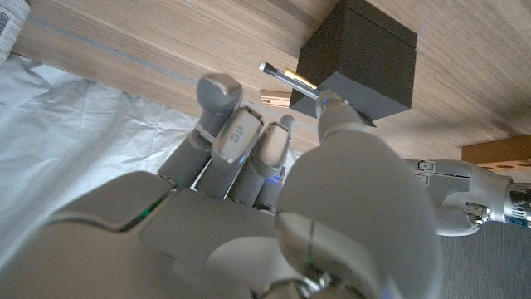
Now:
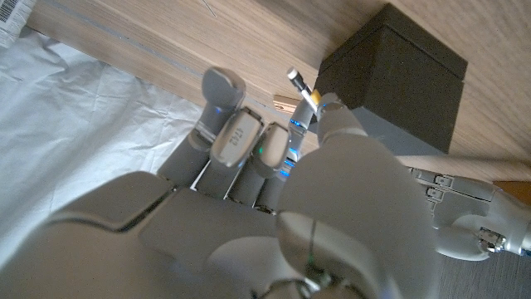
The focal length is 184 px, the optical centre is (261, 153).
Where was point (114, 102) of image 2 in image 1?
[101, 118]
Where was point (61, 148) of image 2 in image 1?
[49, 169]
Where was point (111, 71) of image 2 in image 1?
[97, 87]
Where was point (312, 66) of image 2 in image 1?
[292, 56]
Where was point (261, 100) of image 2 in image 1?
[249, 97]
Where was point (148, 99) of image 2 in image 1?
[136, 112]
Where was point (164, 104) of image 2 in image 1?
[153, 115]
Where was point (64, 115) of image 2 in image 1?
[50, 136]
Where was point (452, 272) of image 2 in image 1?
[445, 251]
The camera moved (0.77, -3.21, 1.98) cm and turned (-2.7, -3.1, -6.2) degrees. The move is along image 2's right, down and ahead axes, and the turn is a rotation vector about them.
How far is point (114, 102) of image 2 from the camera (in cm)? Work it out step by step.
Match in image 1: (101, 118)
Lens distortion: small
Without the rotation = (101, 118) rotated by (2.7, 3.1, 6.2) degrees = (121, 95)
Parallax in x = 121 − 114 = 7 px, too small to triangulate
Estimated depth ≈ 55.7 cm
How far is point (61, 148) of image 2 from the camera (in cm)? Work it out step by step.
Match in image 1: (49, 169)
Lens distortion: small
Without the rotation = (49, 169) rotated by (2.7, 3.1, 6.2) degrees = (71, 139)
Parallax in x = 71 − 61 = 10 px
Pixels from centre = 71 − 261 = -190 px
Depth = (focal length × move right − pixels from centre × move ahead) ÷ parallax = (184 × 0.77 − (-190) × 1.98) ÷ 10 = (141.68 − (-376.2)) ÷ 10 = 517.88 ÷ 10 = 51.8 cm
